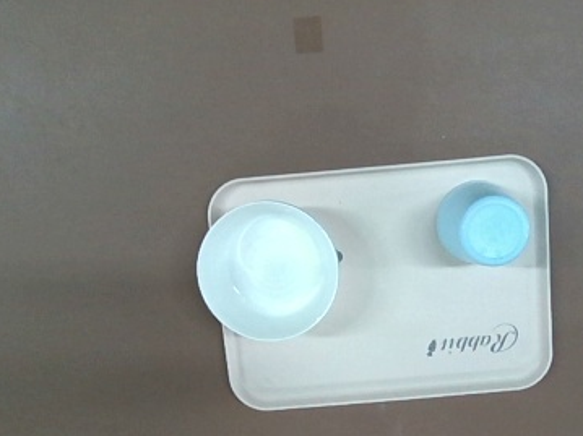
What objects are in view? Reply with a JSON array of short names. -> ["tray", "bowl", "cup"]
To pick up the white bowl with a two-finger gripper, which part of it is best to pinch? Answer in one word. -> Rim
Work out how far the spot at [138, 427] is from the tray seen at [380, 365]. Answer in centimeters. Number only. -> 24.6
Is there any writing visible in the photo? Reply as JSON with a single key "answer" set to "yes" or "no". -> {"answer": "yes"}
